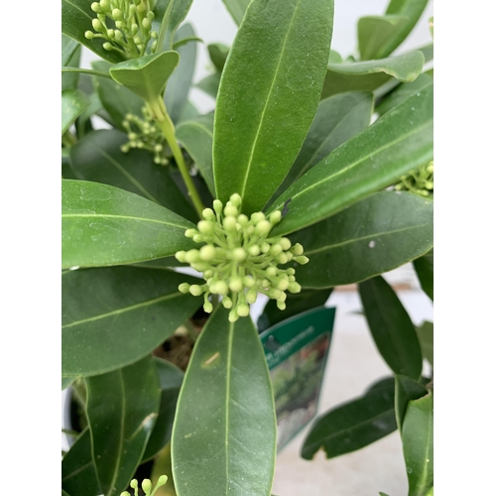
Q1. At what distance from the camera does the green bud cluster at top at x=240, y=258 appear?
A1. 0.231 m

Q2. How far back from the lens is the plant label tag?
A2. 0.397 m

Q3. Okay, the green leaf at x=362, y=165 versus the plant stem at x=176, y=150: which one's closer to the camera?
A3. the green leaf

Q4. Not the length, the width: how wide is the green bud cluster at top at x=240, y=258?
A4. 0.044 m

